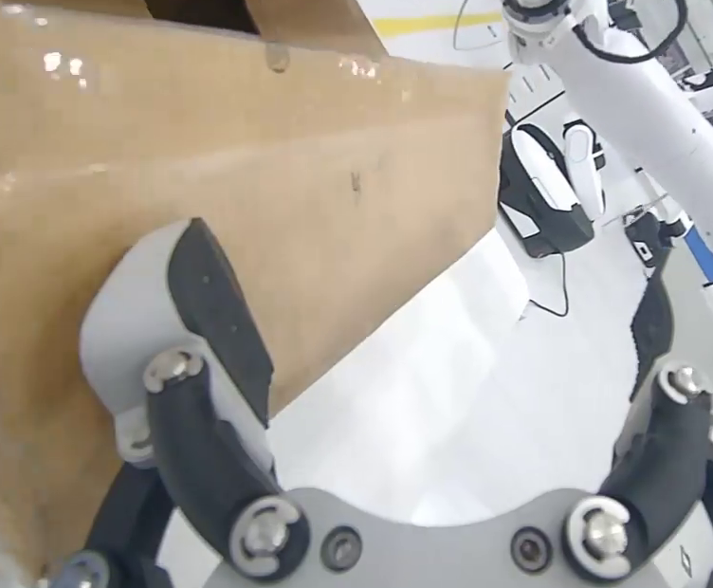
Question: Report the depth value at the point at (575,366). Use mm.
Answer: 2187 mm

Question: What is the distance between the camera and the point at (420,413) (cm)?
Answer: 46.1 cm

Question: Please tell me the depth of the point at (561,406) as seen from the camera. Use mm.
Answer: 1970 mm

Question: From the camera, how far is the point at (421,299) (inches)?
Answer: 20.8 in

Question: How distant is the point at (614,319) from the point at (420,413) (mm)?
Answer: 2826 mm

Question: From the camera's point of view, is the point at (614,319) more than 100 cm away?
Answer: yes

